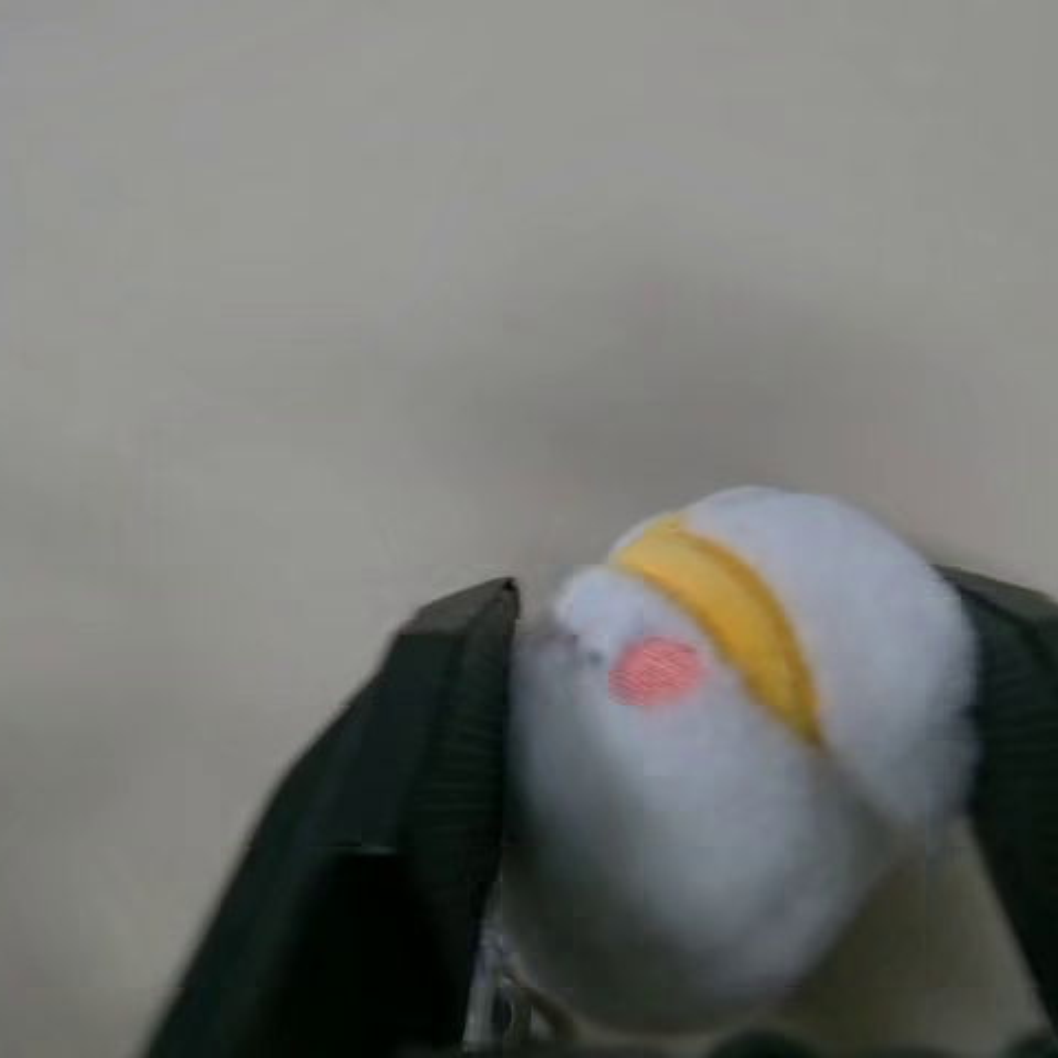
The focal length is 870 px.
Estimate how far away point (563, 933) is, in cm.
7.8
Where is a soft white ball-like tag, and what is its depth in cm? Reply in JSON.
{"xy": [743, 739], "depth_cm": 7.4}
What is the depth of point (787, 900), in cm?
7.4
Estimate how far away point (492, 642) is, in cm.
8.3
